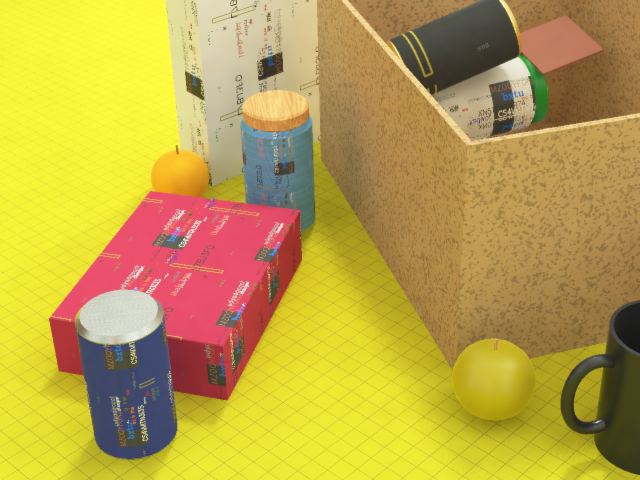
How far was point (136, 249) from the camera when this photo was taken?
104.4 cm

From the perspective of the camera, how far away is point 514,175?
883 mm

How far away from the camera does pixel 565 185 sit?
2.963ft

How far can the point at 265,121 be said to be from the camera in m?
1.09

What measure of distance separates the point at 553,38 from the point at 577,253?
0.35m

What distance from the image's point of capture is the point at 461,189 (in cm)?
88.4

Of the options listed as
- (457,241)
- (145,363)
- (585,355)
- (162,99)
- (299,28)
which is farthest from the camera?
(162,99)

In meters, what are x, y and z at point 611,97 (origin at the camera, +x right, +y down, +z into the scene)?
(0.313, -0.153, 1.233)

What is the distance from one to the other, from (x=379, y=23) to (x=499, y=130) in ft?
0.57

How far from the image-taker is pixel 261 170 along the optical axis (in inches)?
43.98

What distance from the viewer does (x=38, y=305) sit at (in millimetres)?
1074

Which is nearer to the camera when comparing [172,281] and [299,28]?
[172,281]

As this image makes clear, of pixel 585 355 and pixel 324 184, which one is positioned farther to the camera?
pixel 324 184

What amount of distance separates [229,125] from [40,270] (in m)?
0.26

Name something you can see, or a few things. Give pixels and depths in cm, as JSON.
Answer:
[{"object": "box", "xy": [195, 281], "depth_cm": 99.9}]

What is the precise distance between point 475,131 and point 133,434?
19.68 inches

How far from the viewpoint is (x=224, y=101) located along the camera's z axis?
3.981 ft

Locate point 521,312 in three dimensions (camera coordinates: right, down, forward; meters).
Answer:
(0.168, 0.061, 0.960)
